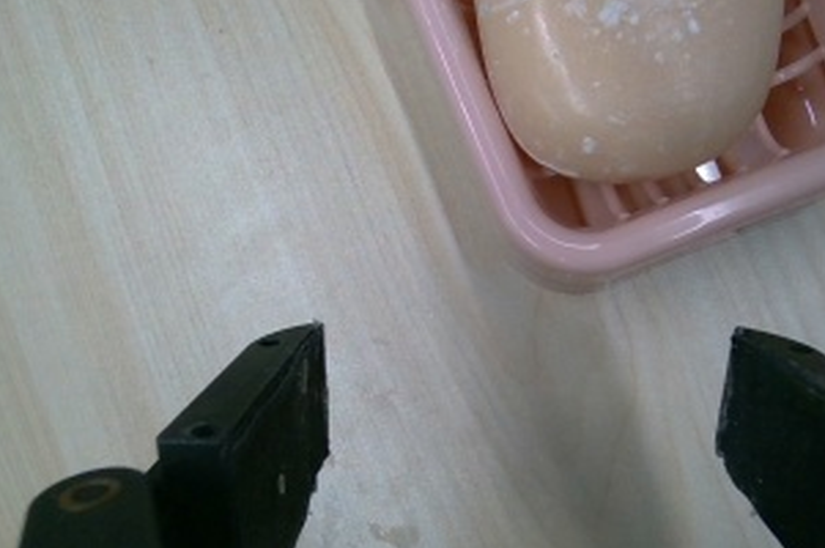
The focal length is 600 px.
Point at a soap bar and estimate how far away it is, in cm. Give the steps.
Position in the image: (629, 72)
Edge pixels: (491, 86), (768, 86)
Apparent span = 768 - 491 = 277 px
True span ~ 5.1 cm
Depth = focal length * true span / apparent span = 600 * 5.1 / 277 = 11.0 cm
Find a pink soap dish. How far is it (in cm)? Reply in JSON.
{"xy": [593, 231], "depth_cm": 11.7}
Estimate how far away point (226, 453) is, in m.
0.065
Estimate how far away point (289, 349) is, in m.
0.087
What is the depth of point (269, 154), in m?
0.156
